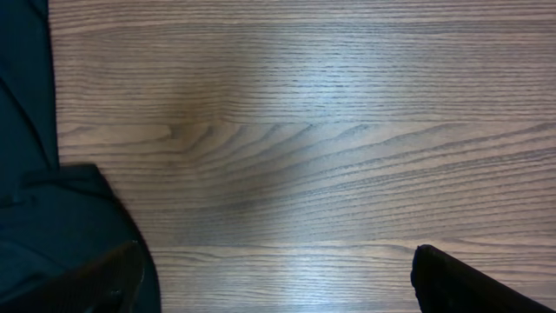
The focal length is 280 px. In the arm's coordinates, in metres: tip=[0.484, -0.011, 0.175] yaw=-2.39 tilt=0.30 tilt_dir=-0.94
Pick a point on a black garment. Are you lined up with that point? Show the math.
Black garment: pixel (66, 222)
Where the gripper would land: (271, 162)
Gap right in the picture ≈ -0.193 m
Gap up in the picture ≈ -0.056 m
Picture right, in the arm's axes = (cos(yaw), sin(yaw)) = (cos(-2.39), sin(-2.39)) = (-0.731, -0.683)
Picture up, in the arm's axes = (-sin(yaw), cos(yaw)) = (0.683, -0.731)
Move = gap right * picture right + gap up * picture up = -0.193 * (-0.731, -0.683) + (-0.056) * (0.683, -0.731) = (0.103, 0.173) m
New position = tip + move = (0.484, -0.011) + (0.103, 0.173) = (0.587, 0.162) m
Length of the move = sqrt(0.103^2 + 0.173^2) = 0.201 m
Lined up (within 0.02 m)? 0.201 >= 0.02, so no
